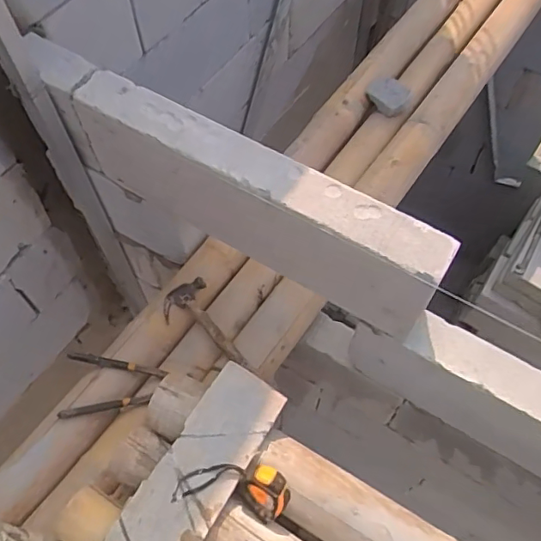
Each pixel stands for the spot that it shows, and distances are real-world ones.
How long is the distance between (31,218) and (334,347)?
68.0cm

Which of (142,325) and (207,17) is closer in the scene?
(142,325)

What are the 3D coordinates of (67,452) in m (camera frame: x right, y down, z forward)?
(-0.341, 0.305, 0.918)

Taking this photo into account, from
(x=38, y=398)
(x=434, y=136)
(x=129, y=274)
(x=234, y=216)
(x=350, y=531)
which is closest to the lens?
(x=350, y=531)

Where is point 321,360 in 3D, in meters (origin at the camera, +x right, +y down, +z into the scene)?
(0.102, 0.179, 1.093)

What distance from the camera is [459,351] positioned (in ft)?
2.751

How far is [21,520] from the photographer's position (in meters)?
0.857

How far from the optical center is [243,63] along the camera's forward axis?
1549 millimetres

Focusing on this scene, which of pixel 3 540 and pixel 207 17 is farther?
pixel 207 17

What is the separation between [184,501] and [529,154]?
2188 mm

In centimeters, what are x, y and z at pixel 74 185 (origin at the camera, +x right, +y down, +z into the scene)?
(-39.6, -17.1, 110.4)

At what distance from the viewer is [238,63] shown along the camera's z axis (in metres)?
1.524

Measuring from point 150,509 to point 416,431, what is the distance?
585 millimetres

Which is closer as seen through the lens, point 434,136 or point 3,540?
point 3,540

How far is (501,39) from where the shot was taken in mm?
1476

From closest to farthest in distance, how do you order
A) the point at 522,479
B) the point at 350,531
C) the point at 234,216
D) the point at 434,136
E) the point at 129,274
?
the point at 350,531
the point at 234,216
the point at 522,479
the point at 434,136
the point at 129,274

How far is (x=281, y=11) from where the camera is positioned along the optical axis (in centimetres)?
156.4

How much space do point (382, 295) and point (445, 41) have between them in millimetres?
950

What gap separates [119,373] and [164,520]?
0.292 metres

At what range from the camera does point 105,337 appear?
163.4 cm

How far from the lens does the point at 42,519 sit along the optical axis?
859 millimetres

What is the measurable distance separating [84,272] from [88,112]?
65.3 cm

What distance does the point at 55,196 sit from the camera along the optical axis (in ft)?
3.831
